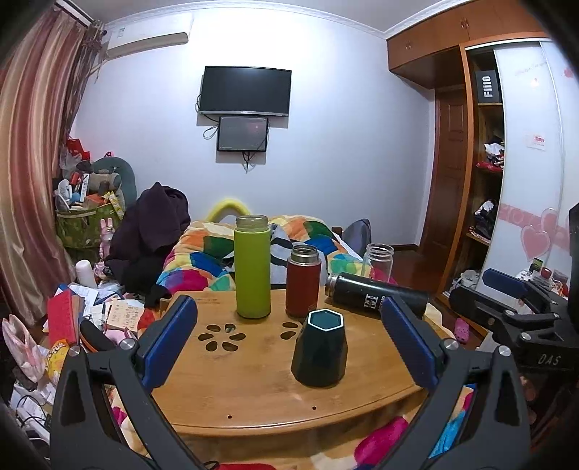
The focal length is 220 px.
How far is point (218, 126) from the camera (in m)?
1.563
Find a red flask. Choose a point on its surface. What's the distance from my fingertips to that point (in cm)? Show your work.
Where the fingertips would meet: pixel (289, 291), depth ~ 13.1 cm
Red flask: pixel (303, 282), depth ~ 37.0 cm
Forward = object depth - fingertip depth = 37.0 - 13.1 = 23.9 cm
Right of the fingertips ~ 2.3 cm
Down from the fingertips ~ 4.8 cm
Total distance = sqrt(forward**2 + right**2 + down**2) = sqrt(23.9**2 + 2.3**2 + 4.8**2) = 24.5 cm
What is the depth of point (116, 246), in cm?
82.1
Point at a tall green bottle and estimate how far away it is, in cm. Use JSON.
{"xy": [252, 266], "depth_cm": 35.5}
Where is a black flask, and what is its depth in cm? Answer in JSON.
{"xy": [373, 295], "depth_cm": 38.5}
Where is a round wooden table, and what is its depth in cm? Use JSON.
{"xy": [253, 391], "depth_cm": 22.3}
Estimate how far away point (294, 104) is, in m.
1.684
